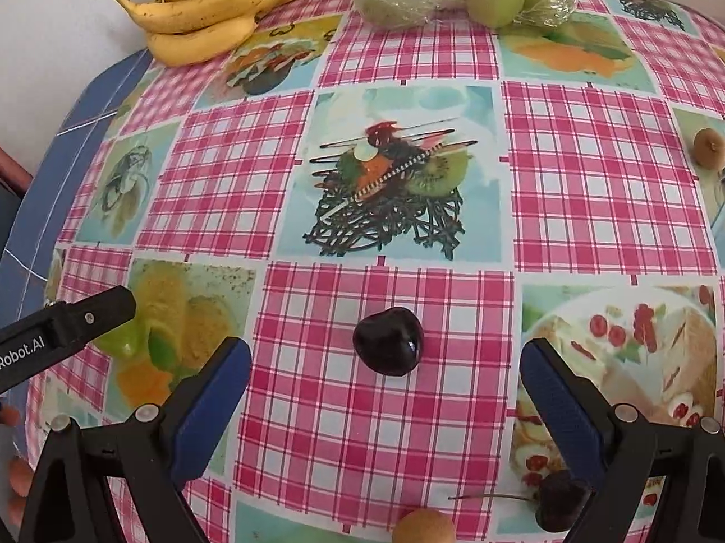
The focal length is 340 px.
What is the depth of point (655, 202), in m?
0.142
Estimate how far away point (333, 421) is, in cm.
13.7
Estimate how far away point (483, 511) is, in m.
0.108
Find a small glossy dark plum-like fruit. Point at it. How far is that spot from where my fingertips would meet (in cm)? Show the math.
Where the fingertips would meet: at (386, 339), depth ~ 12.9 cm
Small glossy dark plum-like fruit: at (389, 337), depth ~ 12.6 cm
Ahead = object depth - fingertip depth = 12.6 - 12.9 = -0.3 cm
Right of the fingertips ~ 0.1 cm
Down from the fingertips ~ -0.2 cm
Distance = sqrt(ahead**2 + right**2 + down**2) = sqrt((-0.3)**2 + 0.1**2 + (-0.2)**2) = 0.4 cm
